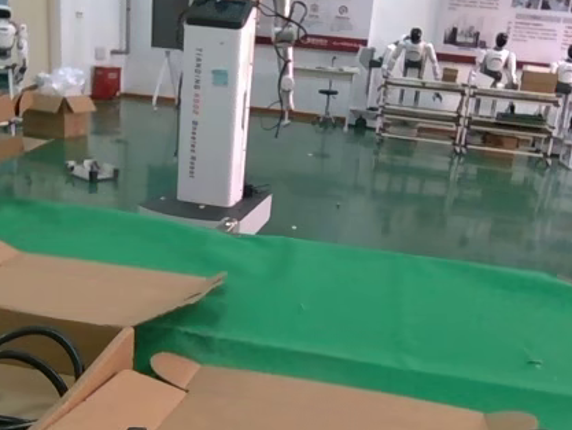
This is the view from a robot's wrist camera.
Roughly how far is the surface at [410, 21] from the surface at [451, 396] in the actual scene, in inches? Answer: Close to 258.3 inches.
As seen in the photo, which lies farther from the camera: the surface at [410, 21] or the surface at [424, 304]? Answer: The farther one is the surface at [410, 21].
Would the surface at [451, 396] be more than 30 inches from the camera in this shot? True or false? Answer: false
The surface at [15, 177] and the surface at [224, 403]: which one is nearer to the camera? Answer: The surface at [224, 403] is closer.
